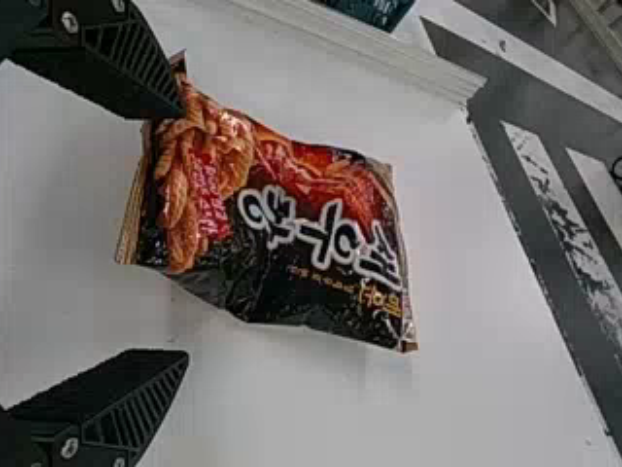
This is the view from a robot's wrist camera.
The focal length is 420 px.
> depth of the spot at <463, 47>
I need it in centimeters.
Somewhere near 288.8 cm.
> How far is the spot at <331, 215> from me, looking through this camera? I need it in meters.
It's about 0.280 m away.
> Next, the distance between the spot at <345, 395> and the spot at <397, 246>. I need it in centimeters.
Roughly 10.9 cm in a straight line.
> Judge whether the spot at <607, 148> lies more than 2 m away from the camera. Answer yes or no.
yes
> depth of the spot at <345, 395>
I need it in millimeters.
I'd say 275 mm.
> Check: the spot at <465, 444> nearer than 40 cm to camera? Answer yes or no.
yes
